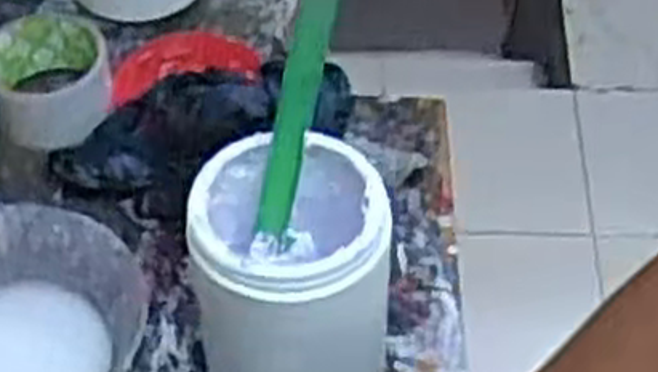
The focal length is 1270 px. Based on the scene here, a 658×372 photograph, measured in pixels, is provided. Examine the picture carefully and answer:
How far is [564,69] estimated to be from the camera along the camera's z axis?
209.3 cm

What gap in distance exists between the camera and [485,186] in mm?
1895

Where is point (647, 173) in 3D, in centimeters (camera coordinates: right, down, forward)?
(49.2, -1.8, 196.5)

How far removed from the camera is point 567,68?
6.864 feet

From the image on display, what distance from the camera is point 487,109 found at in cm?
200.1

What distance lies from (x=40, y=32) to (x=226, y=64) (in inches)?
4.96

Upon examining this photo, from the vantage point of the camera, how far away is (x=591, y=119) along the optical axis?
6.564 ft

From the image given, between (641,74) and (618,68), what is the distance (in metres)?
0.04

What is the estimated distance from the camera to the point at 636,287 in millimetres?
363

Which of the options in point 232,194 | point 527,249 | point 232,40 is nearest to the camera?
point 232,194

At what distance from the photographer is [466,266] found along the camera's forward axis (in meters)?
1.84

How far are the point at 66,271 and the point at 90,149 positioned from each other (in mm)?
94

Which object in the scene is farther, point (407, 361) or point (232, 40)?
point (232, 40)

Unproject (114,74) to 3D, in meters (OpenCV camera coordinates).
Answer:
(-0.147, -0.076, 0.880)

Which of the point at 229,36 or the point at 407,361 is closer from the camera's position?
the point at 407,361

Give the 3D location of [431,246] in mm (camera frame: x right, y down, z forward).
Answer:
(63, 37, 783)

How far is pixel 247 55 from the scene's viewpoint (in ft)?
2.92

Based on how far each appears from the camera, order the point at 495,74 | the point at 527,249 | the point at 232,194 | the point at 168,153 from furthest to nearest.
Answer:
the point at 495,74 > the point at 527,249 > the point at 168,153 > the point at 232,194

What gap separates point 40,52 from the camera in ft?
2.89

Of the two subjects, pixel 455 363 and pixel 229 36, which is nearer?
pixel 455 363

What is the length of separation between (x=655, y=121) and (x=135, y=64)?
4.292 ft

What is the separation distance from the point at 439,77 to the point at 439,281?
1408 millimetres

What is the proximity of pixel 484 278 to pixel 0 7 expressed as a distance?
40.18 inches
